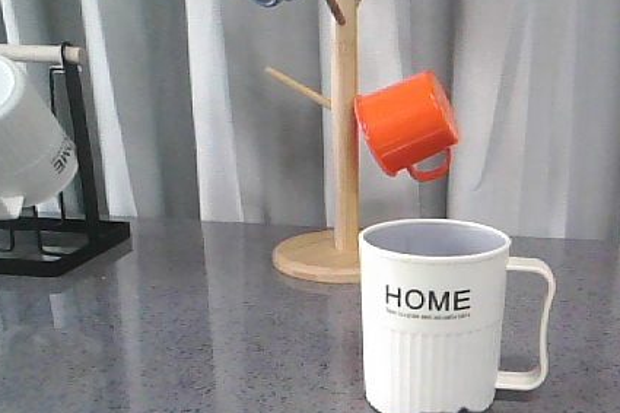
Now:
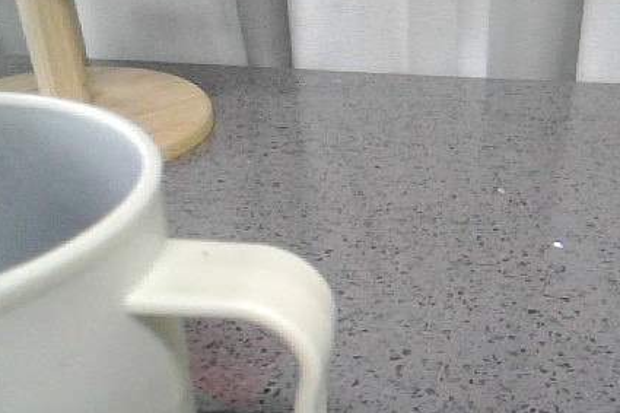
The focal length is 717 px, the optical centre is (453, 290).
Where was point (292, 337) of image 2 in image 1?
[549, 282]
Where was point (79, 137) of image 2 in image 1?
[468, 235]
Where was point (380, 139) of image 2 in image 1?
hidden
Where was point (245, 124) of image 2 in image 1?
hidden
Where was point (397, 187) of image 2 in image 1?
[527, 287]
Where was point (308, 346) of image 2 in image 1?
[552, 286]
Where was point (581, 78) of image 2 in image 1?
out of view
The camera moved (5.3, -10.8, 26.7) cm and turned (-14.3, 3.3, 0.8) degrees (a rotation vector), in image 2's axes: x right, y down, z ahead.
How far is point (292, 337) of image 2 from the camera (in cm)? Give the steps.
In image 1: (549, 282)
Lens distortion: small
Without the rotation = (549, 282) rotated by (14.3, -3.3, -0.8) degrees = (508, 98)
Shift in y = 98 − 337 = -239 px
Pixels from centre = 98 − 290 = -192 px
Depth = (focal length × move down − pixels from centre × move ahead) ÷ shift = (717 × (-10.8) − (-192) × 26.7) ÷ (-239) = (-7743.6 − (-5126.4)) ÷ (-239) = -2617.2 ÷ (-239) = 11.0 cm
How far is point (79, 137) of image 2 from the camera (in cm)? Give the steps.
In image 1: (468, 235)
Lens distortion: small
Without the rotation = (468, 235) rotated by (14.3, -3.3, -0.8) degrees = (424, 47)
Shift in x = 424 − 79 = 345 px
Pixels from centre = 424 − 453 = -29 px
Depth = (focal length × move right − pixels from centre × move ahead) ÷ shift = (717 × 5.3 − (-29) × 26.7) ÷ 345 = (3800.1 − (-774.3)) ÷ 345 = 4574.4 ÷ 345 = 13.3 cm
